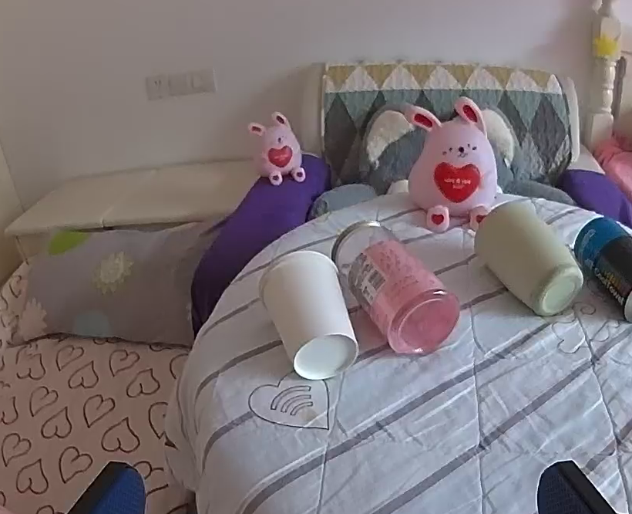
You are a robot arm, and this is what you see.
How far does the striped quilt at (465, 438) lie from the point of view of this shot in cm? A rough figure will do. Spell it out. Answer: Thirty-one centimetres.
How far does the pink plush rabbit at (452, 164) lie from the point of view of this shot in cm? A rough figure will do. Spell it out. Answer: Fifty-six centimetres.
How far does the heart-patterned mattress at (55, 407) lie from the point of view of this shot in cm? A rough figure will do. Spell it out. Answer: Ninety-six centimetres.
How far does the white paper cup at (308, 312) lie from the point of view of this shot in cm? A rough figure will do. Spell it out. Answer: Thirty-seven centimetres.
